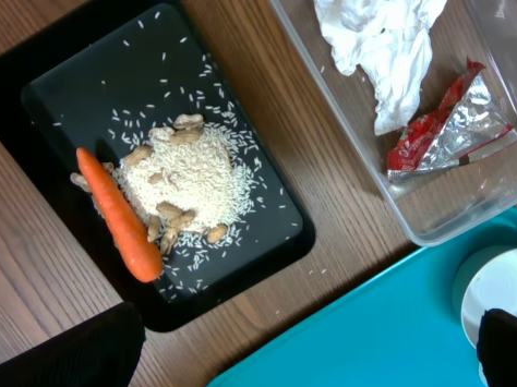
To push the foil wrapper closer to the carrot, which way in the camera image should the gripper shove it, right or left?
Left
Horizontally speaking, is the carrot between the foil wrapper and the right edge of the image?
No
To protect a centred gripper from the teal tray near (382, 342), on which side should a bumper pad go, left or right?
Right
With pixel rows counted downward from the top edge, which has the larger row number, the carrot or the foil wrapper?
The carrot
